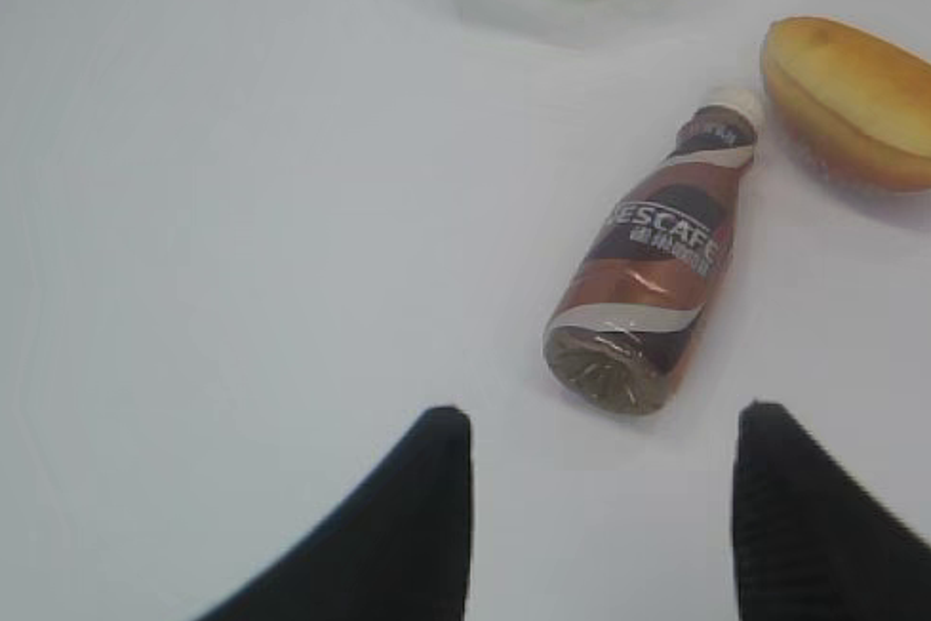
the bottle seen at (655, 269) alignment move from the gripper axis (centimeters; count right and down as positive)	[+2.3, +7.5]
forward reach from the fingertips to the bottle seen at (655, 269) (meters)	0.235
